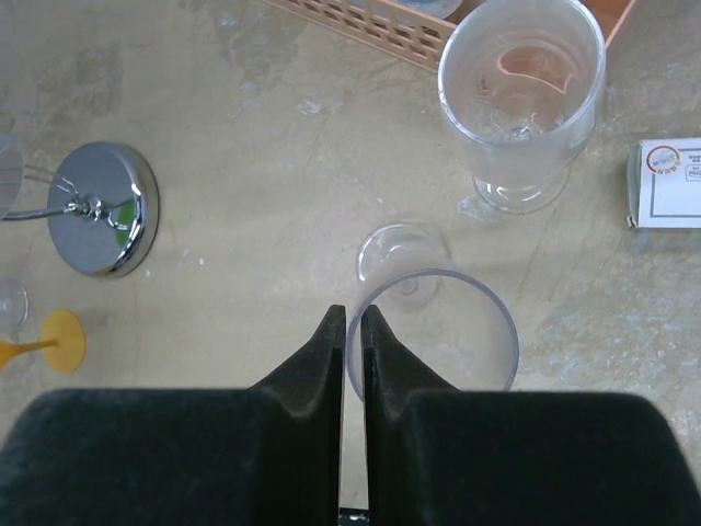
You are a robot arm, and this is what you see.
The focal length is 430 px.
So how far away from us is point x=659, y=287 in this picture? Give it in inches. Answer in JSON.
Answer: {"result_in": 11.4}
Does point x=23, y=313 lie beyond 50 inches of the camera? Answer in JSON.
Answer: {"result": false}
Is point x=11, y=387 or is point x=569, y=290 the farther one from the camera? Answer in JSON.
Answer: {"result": "point x=11, y=387"}
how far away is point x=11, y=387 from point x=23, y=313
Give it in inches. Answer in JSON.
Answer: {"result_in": 3.8}
